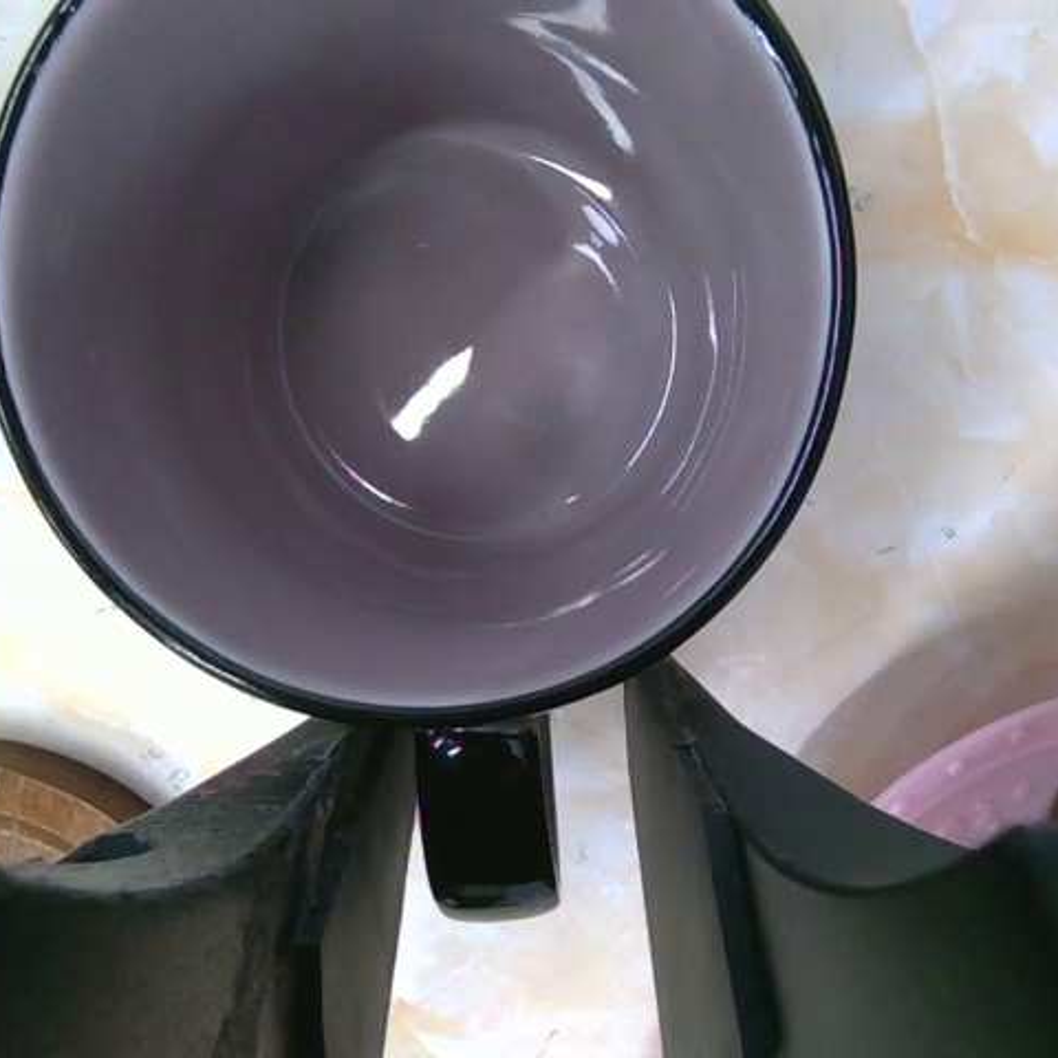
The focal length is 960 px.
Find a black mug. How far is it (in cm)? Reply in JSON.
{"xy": [413, 247], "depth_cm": 16.9}
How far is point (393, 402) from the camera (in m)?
0.175
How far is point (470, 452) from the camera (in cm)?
17.8
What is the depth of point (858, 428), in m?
0.182
